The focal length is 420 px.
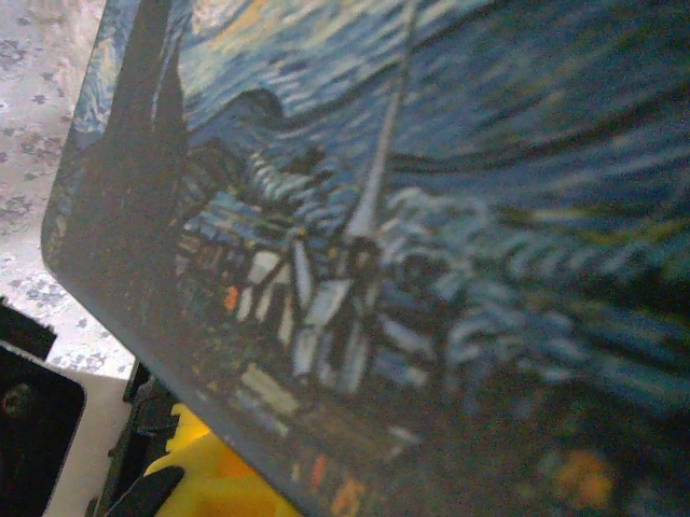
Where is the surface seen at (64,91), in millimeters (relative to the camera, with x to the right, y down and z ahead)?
(-324, -192, 477)

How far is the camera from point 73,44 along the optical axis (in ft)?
1.311

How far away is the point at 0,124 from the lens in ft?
1.642

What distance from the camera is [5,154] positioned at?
50.6 centimetres

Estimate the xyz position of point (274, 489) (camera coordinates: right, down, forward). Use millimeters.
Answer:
(-10, 33, 59)

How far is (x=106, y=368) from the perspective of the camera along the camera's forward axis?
0.605 metres

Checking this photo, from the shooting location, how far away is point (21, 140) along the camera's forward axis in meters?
0.515

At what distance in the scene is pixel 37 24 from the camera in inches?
17.62

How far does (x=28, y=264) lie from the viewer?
0.532 m

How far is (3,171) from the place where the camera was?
0.506 metres

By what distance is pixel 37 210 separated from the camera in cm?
53.2
